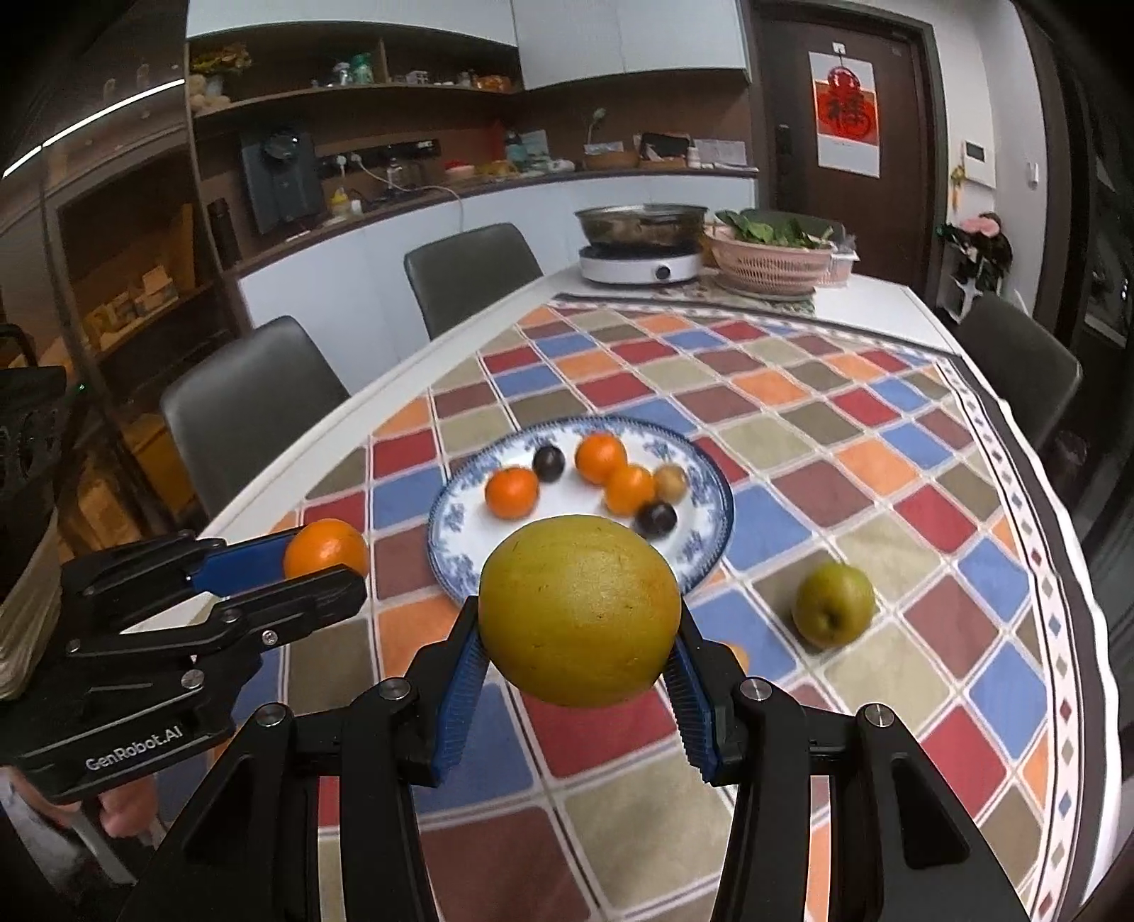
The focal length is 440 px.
Query: If the image is cropped to the columns between its right edge and the green fruit at (833, 613)'s center, is the big yellow-green fruit at (580, 606)'s center inside the crop?
Result: no
Query: If the green fruit at (833, 613) drifted to the right in the image and the tiny orange fruit at (514, 488) didn't move, would the two get closer horizontally?
Result: no
